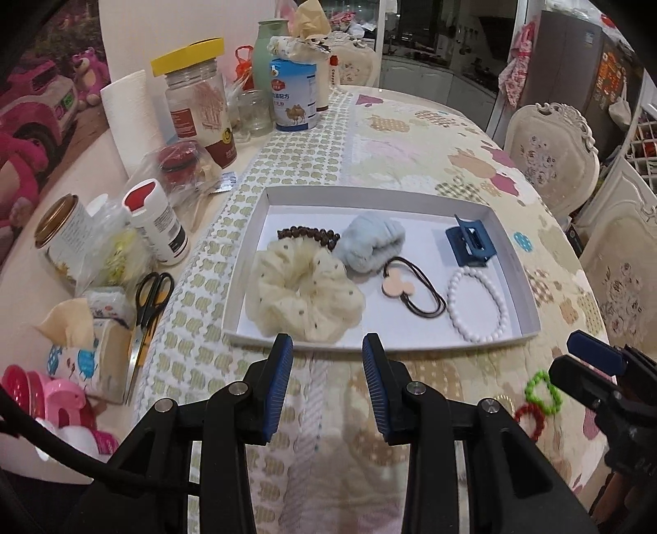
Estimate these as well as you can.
The point at (368, 120) vs the point at (456, 257), which is nearer the lens? -> The point at (456, 257)
Give the 3D distance separating the point at (318, 131) and the point at (150, 268). -> Roughly 44.0cm
How far from the camera would you say the point at (345, 60) is? -> Roughly 105.1cm
